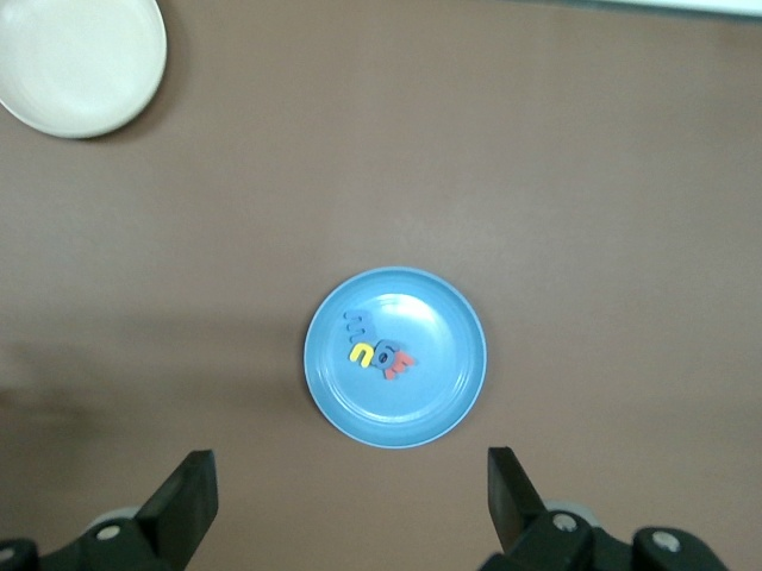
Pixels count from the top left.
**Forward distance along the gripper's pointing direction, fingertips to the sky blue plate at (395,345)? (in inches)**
13.8

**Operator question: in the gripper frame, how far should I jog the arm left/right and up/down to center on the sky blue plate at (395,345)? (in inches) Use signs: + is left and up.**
(-1.1, -1.8)

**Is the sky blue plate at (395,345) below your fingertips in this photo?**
no

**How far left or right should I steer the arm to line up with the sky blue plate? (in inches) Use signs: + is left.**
-1.1

